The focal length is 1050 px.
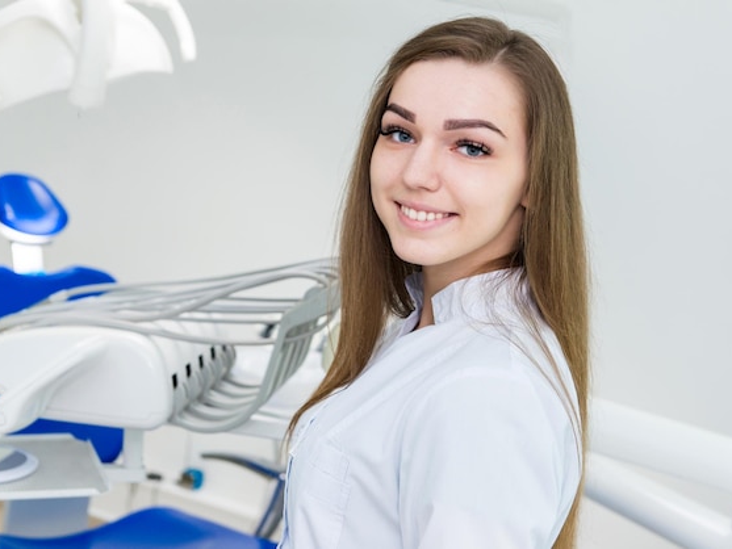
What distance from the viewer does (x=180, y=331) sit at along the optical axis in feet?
6.42

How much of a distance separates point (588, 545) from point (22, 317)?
2077 millimetres

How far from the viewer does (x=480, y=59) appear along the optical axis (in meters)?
1.21

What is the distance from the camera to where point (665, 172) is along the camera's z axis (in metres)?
2.98

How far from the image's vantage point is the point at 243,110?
155 inches

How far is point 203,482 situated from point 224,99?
1.51 meters

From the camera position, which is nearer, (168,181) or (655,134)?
(655,134)

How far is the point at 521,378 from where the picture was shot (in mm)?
1017

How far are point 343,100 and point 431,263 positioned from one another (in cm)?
253

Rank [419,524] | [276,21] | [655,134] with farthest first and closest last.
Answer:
[276,21], [655,134], [419,524]

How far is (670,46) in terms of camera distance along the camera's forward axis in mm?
2932

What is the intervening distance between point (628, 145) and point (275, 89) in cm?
139

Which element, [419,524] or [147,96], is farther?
[147,96]

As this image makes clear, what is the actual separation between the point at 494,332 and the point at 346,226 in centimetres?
41

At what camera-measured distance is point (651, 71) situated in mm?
2971

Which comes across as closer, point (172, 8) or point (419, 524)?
point (419, 524)

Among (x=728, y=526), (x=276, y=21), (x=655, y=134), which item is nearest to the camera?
(x=728, y=526)

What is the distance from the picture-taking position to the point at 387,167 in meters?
1.24

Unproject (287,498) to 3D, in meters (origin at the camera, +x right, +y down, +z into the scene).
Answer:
(-0.09, 0.26, 1.20)

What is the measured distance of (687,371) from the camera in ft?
9.86

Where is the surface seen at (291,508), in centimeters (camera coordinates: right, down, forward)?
(-8, 26, 118)

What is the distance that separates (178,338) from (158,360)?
0.20 ft

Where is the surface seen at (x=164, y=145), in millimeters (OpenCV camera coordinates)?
(-794, -511, 4150)
